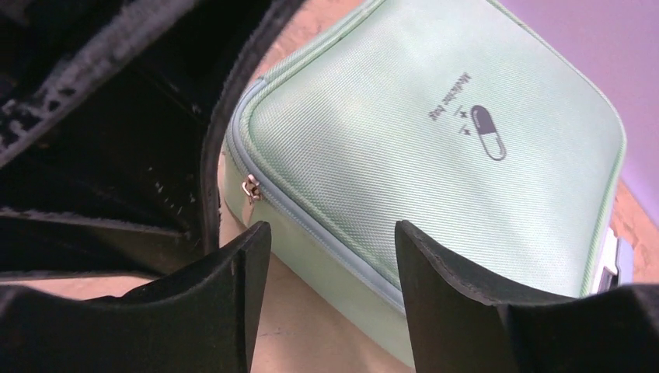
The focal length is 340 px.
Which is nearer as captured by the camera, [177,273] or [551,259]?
[177,273]

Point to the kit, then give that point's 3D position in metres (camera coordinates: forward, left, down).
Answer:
[404, 155], at (0.195, -0.040, -0.021)

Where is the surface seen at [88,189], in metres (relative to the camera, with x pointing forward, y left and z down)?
(0.076, 0.056, -0.001)

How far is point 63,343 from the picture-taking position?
0.041 metres

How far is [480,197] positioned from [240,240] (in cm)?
14.8

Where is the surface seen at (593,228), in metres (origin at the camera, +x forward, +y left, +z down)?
(0.219, -0.169, 0.024)

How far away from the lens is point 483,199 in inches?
7.98

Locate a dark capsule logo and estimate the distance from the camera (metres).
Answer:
(488, 132), 0.222 metres

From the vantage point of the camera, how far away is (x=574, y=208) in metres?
0.221

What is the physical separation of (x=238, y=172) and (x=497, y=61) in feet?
0.671

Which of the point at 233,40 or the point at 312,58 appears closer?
the point at 233,40

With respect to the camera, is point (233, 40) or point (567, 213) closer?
point (233, 40)

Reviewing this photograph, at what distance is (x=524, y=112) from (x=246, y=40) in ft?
0.763

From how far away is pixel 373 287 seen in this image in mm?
163

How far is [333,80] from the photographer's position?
7.89 inches

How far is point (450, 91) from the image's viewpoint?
22.4 centimetres

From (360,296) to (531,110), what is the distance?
18.1 centimetres

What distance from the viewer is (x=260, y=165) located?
168mm

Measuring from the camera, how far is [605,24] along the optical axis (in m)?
0.379
